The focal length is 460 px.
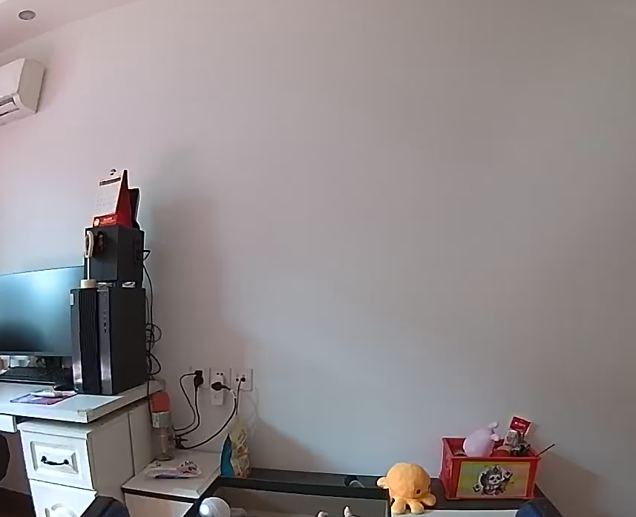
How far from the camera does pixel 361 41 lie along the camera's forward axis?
5.935ft

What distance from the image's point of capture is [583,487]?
147.6cm

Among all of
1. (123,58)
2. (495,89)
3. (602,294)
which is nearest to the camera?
(602,294)

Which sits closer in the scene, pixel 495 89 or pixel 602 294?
pixel 602 294

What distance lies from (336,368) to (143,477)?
2.648 feet

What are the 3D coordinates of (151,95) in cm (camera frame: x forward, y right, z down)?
(188.8, -73.0, -77.3)

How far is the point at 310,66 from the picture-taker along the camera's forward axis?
1.82 meters

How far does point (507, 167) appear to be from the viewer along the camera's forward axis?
1.68 m

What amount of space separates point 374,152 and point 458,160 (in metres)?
0.32

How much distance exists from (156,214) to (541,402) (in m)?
1.70

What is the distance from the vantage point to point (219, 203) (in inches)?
69.89

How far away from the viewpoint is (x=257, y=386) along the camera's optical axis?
5.472 ft

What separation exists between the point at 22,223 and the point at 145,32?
1.09 m

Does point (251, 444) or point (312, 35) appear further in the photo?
point (312, 35)

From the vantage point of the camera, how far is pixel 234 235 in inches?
68.96

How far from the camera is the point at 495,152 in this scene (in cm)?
169.2

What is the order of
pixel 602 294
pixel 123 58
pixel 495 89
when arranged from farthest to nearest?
pixel 123 58
pixel 495 89
pixel 602 294

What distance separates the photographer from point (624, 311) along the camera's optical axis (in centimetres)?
155.6

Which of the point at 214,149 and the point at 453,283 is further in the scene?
the point at 214,149

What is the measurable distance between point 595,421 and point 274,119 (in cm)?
176.3

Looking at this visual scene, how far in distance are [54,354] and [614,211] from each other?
92.98 inches

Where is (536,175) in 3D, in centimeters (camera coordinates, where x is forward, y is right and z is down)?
(166.4, 85.4, -37.2)

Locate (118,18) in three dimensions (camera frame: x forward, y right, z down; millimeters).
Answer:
(1986, -993, -1316)
